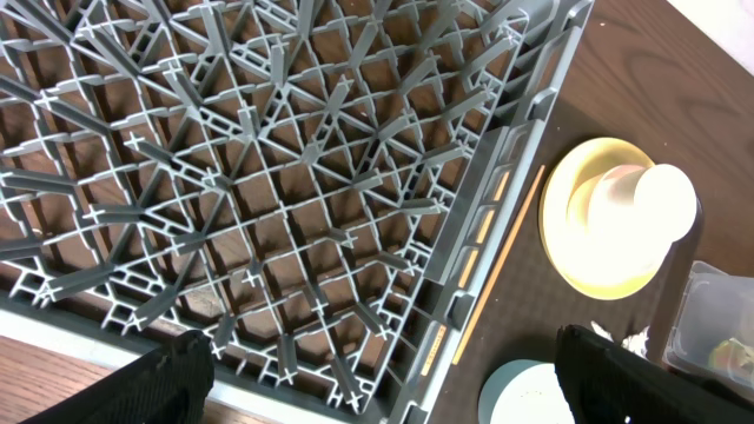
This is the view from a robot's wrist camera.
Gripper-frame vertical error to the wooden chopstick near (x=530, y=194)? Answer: down by 9.8 cm
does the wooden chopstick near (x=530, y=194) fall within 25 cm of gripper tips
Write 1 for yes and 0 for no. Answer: 0
